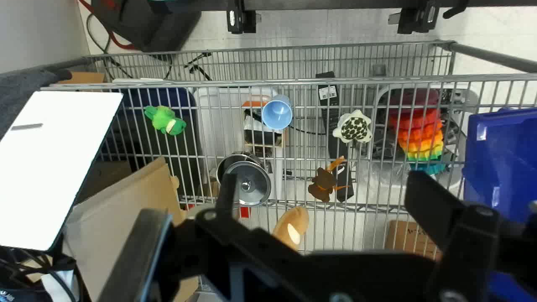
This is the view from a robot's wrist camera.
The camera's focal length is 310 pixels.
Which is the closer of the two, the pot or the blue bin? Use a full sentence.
Of the pot and the blue bin, the shallower in depth is the blue bin.
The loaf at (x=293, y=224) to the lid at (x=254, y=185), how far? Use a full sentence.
The distance separating the loaf and the lid is roughly 10.8 cm.
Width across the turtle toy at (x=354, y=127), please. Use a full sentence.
The breadth of the turtle toy at (x=354, y=127) is about 5.8 cm.
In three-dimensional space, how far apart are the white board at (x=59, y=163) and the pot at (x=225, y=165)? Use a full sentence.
The segment joining the white board and the pot has a length of 28.5 cm.
